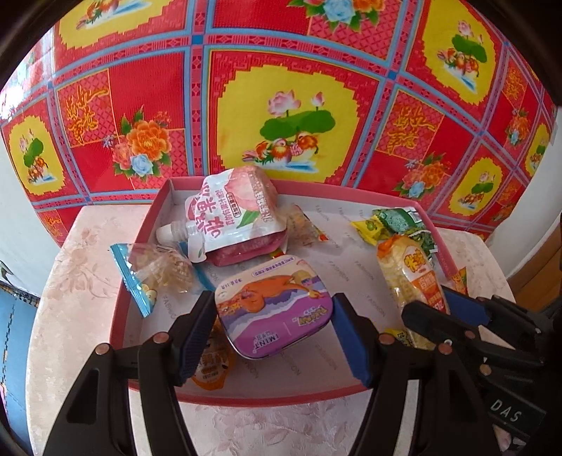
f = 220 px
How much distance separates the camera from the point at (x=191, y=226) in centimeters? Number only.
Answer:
15.5
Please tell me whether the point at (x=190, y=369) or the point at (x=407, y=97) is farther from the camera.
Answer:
point at (x=407, y=97)
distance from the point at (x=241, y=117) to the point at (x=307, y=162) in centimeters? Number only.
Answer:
7.0
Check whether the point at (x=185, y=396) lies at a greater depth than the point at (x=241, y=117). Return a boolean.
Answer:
false
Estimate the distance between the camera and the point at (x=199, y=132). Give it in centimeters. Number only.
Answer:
15.0
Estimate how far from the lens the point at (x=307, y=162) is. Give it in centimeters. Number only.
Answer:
18.1
